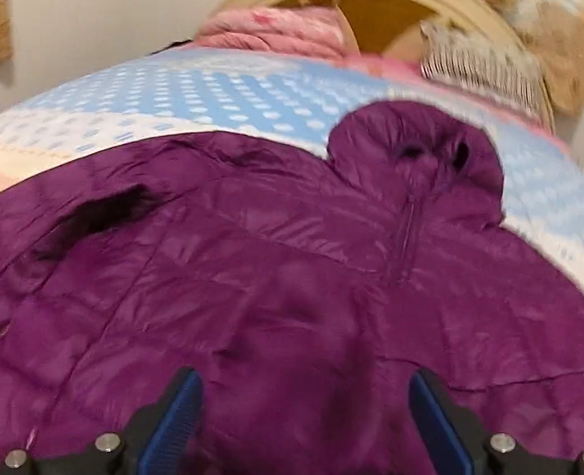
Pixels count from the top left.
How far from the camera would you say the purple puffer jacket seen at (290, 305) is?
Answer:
The depth is 20.8 cm.
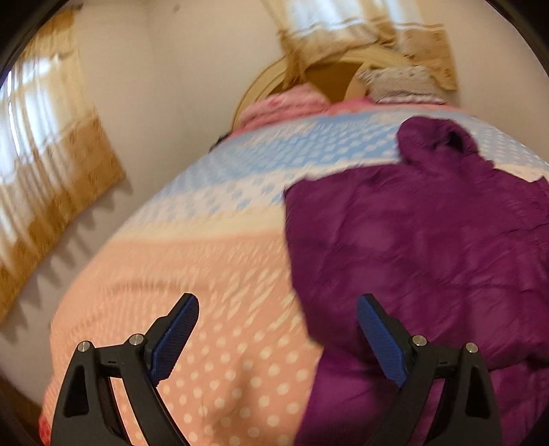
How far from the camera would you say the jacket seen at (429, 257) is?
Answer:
The depth is 16.3 cm.
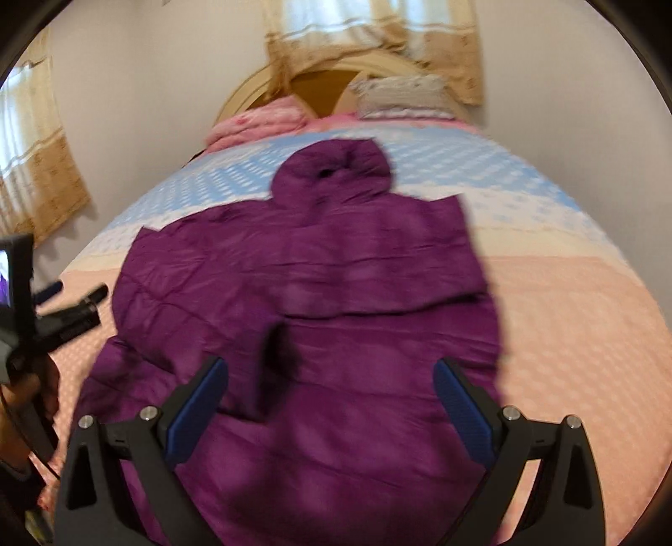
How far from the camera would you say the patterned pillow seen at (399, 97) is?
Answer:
The depth is 110.7 cm.
